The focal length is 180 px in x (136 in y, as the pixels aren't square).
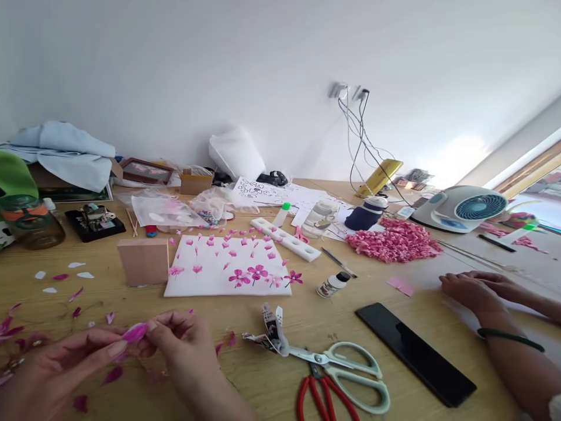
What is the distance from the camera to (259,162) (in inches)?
42.25

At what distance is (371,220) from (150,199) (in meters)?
0.842

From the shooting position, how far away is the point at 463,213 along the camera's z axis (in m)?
1.070

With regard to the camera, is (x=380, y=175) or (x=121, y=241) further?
(x=380, y=175)

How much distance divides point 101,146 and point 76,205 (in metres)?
0.282

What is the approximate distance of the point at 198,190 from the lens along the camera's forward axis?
73.6 cm

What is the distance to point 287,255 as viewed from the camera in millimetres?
542

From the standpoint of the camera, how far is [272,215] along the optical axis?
2.535 feet

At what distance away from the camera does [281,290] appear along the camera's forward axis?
414 mm

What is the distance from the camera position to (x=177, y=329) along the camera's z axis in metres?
0.216

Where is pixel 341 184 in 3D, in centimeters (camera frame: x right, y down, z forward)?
(46.3, -27.6, 161.0)

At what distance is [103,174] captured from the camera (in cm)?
46.5

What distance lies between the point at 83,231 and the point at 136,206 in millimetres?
159

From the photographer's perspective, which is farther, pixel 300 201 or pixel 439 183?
pixel 439 183

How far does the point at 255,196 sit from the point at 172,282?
0.607 meters

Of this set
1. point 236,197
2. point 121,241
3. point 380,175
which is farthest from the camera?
point 380,175

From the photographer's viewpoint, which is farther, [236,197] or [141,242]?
[236,197]

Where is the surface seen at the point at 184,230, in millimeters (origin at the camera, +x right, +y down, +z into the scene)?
(-282, 81, 491)

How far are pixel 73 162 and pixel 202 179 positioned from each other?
418mm

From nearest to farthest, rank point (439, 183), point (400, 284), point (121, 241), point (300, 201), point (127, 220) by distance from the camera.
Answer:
point (121, 241), point (127, 220), point (400, 284), point (300, 201), point (439, 183)

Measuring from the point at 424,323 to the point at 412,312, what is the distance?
2.6cm

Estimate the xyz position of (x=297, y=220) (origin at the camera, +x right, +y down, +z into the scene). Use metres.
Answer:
(0.064, 0.053, 0.784)

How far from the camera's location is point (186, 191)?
731 millimetres
